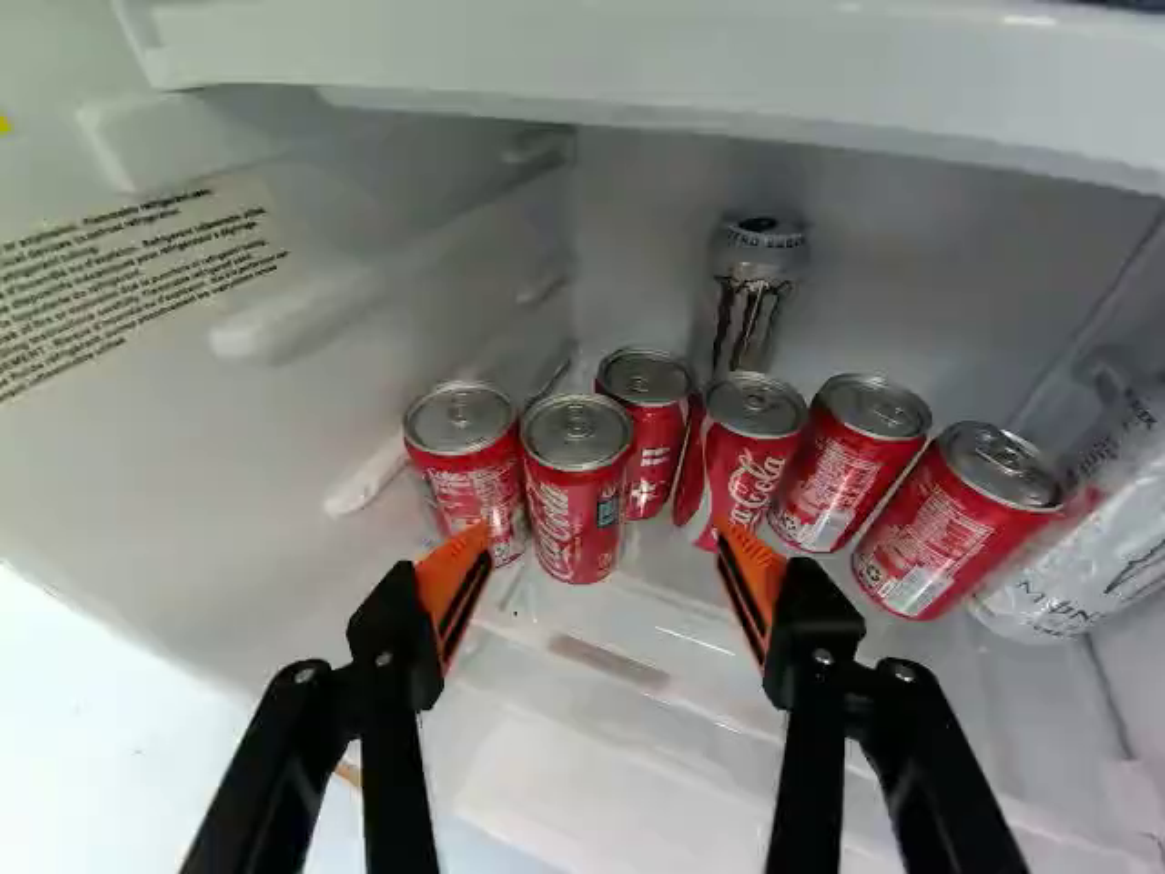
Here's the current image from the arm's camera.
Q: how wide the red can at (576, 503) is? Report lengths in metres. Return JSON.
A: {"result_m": 0.046}
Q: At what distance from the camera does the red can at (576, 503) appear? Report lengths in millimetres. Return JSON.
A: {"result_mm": 200}
